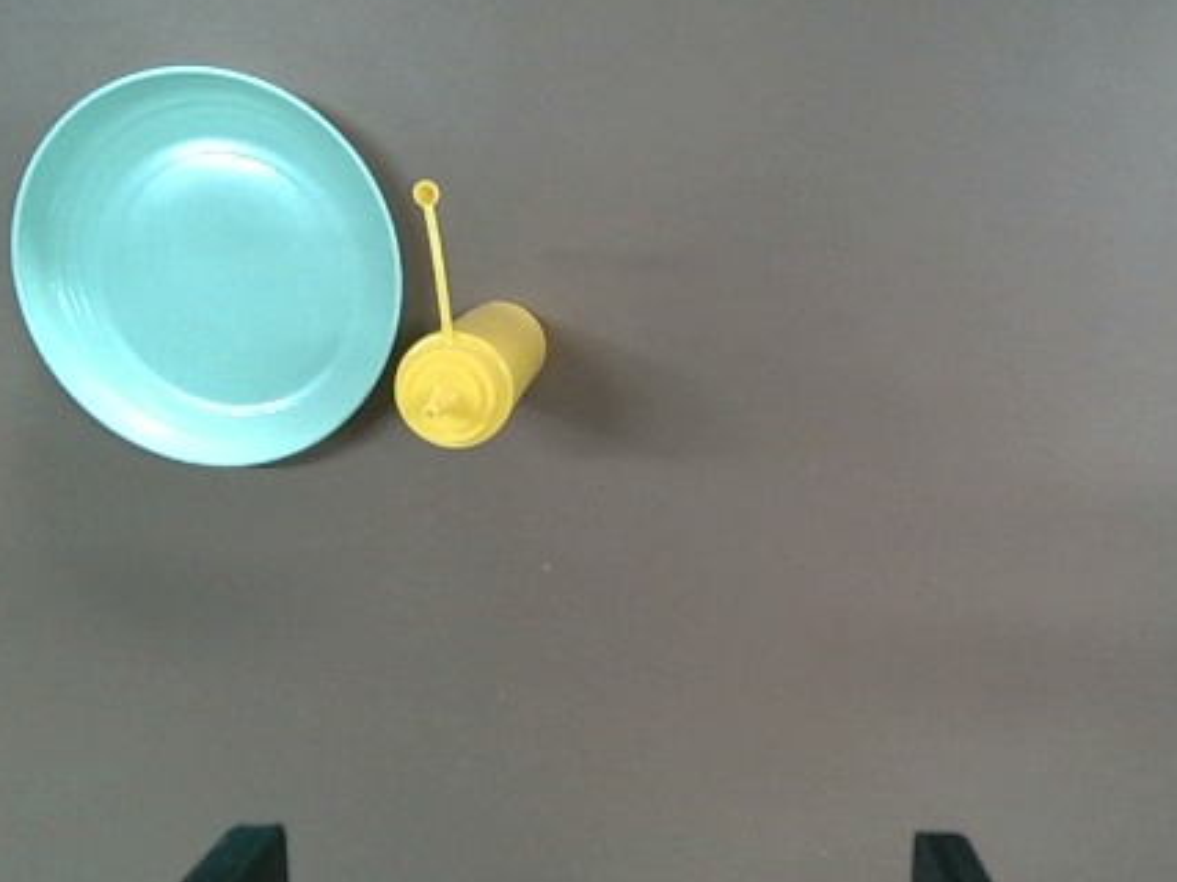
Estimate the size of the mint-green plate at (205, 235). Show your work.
True span ~ 19.8 cm
Edges: (61, 120), (351, 410)
Apparent span = sqrt((351 - 61)**2 + (410 - 120)**2) = 410 px
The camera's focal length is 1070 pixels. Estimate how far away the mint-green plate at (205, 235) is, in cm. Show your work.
Distance from the camera = focal length * true span / apparent span = 1070 * 19.8 / 410 = 51.7 cm
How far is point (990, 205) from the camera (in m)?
0.54
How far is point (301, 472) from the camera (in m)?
0.58
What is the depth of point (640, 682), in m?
0.61
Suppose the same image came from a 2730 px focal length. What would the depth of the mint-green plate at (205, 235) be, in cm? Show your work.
Distance from the camera = focal length * true span / apparent span = 2730 * 19.8 / 410 = 131.8 cm
